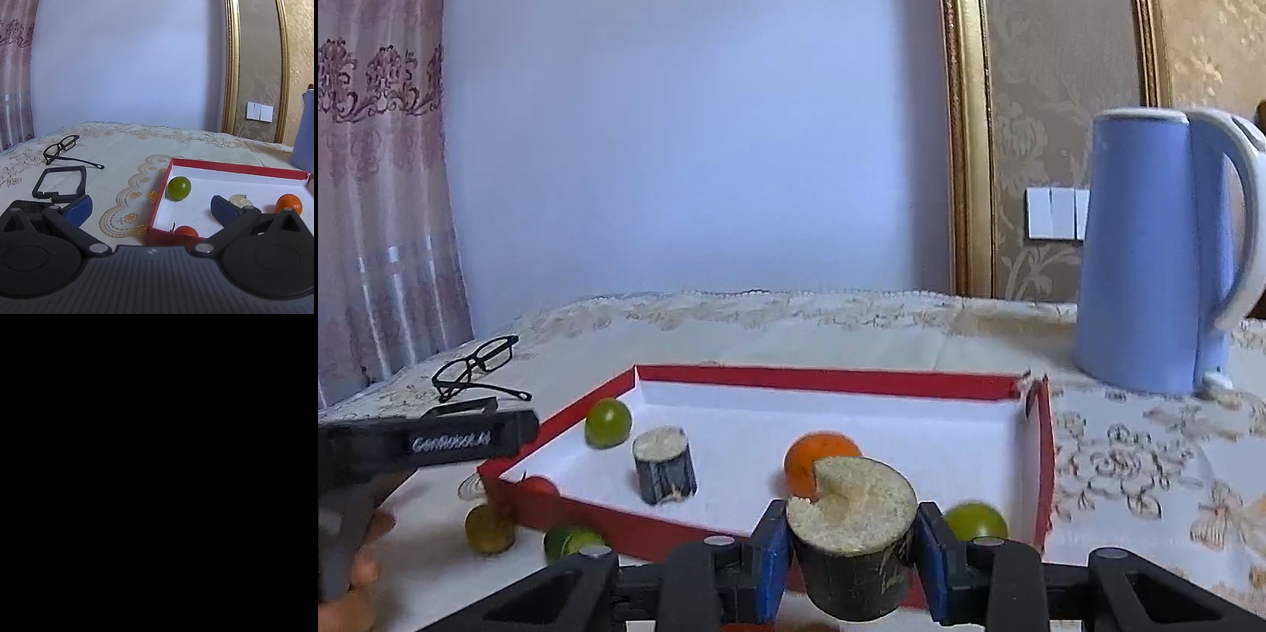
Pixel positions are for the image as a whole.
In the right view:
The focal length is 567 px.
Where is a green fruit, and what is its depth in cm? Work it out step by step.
Location: (608, 424)
Edge pixels: (608, 397), (608, 449)
Apparent size = 449 - 397 = 52 px
True size ~ 3.6 cm
Distance = focal length * true size / apparent size = 567 * 3.6 / 52 = 39.3 cm
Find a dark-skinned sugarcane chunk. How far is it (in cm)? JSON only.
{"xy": [853, 542], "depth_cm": 12.1}
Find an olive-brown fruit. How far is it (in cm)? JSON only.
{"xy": [492, 529], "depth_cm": 25.8}
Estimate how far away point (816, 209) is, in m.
1.060
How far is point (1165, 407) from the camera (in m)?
0.392
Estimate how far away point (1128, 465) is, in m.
0.319
